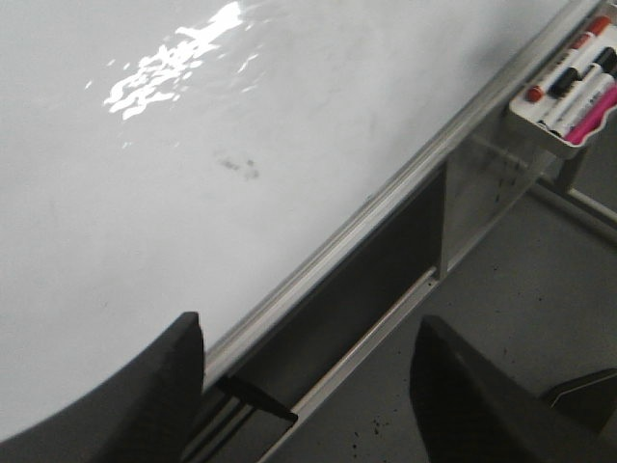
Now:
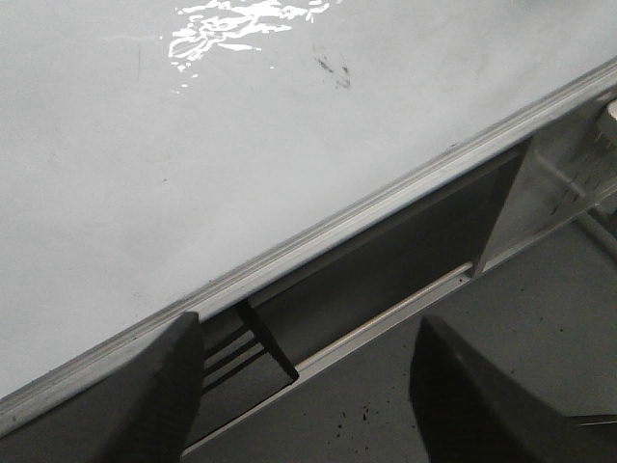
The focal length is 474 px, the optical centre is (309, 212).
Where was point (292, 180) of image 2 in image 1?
[226, 270]
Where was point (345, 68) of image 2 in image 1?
[249, 162]
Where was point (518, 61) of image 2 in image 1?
[404, 110]
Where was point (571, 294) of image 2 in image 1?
[541, 262]
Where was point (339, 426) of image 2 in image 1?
[354, 447]
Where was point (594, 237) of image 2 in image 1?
[549, 203]
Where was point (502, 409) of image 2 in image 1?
on the gripper
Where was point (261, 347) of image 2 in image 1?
[250, 407]
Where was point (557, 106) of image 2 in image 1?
[450, 139]
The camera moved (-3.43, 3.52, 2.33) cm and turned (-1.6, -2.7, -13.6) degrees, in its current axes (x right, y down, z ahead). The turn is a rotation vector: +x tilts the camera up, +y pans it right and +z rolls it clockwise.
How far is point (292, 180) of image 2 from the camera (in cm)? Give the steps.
Same point in image 1: (226, 270)
Lens distortion: small
With the camera's turn undone = (226, 270) rotated by (1.6, 2.7, 13.6) degrees = (239, 238)
Parallax in y = 238 - 180 = 58 px
Pixels from centre = 238 - 212 = 26 px
Depth = (focal length · move down - pixels from centre · move ahead) / parallax = (474 · 3.52 - 26 · 2.33) / 58 = (1668.48 - 60.58) / 58 = 1607.9 / 58 = 27.7 cm
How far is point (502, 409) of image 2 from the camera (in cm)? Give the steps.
Same point in image 1: it moves with the camera, so can't triangulate
Depth ≈ 7.5 cm
